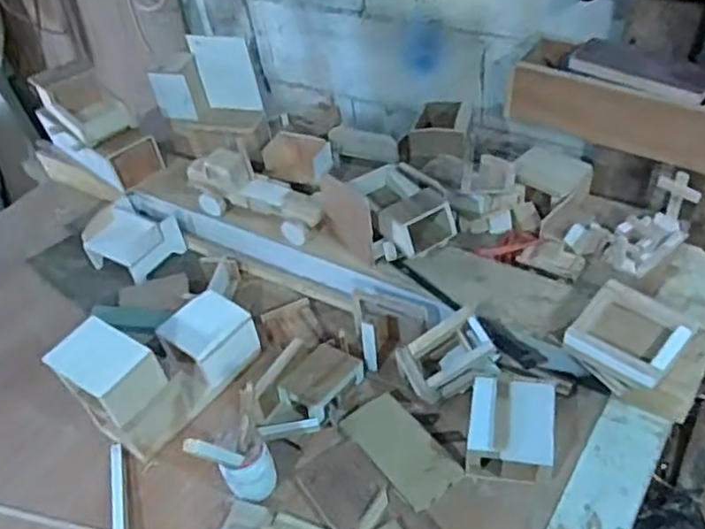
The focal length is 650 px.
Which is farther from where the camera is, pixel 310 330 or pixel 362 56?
pixel 362 56

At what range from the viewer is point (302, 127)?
1.399 metres

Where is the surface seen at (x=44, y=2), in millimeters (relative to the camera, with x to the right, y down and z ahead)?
(-854, -722, 1978)

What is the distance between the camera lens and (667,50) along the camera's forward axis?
42.98 inches

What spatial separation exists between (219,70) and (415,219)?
0.573 meters

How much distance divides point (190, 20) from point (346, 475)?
134.0 centimetres

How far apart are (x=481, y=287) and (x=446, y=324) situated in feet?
0.374

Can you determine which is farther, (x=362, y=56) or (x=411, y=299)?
(x=362, y=56)

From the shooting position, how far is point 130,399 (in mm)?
839

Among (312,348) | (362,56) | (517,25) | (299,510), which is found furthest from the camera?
(362,56)

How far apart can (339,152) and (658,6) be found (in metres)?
0.615

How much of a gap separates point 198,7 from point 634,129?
3.777 feet

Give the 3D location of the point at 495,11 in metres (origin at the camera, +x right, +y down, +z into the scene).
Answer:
(0.283, -0.490, 1.324)

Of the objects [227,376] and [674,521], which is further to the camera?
[674,521]

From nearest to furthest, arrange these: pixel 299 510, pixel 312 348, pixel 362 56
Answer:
pixel 299 510 < pixel 312 348 < pixel 362 56

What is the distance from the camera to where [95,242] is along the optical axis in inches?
47.13

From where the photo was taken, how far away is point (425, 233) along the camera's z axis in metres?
0.977

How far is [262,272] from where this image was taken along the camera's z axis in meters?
1.154

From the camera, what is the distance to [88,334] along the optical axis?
0.863 meters

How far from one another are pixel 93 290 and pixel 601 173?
3.298 ft

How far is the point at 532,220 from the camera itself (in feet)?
3.854

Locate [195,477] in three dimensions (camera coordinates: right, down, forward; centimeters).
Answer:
(-21.3, 29.1, 88.1)

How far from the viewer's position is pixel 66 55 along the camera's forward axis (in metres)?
2.085
